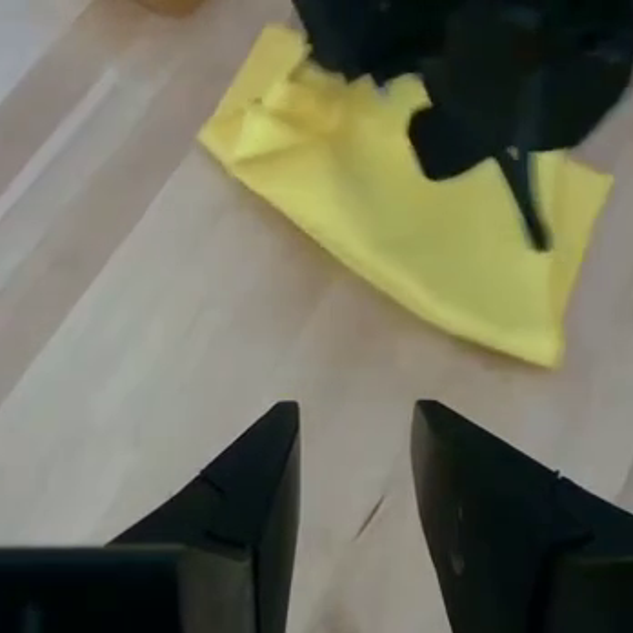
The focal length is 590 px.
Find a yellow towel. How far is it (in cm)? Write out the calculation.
Pixel: (304, 133)
Edges: (224, 98), (574, 277)
Apparent size = sqrt((574 - 224)^2 + (277 - 98)^2) = 393 px
Physical size: about 29.0 cm
Depth = focal length * physical size / apparent size = 590 * 29.0 / 393 = 43.5 cm
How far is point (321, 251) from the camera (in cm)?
42.0
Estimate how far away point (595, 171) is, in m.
0.45
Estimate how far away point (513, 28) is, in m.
0.18
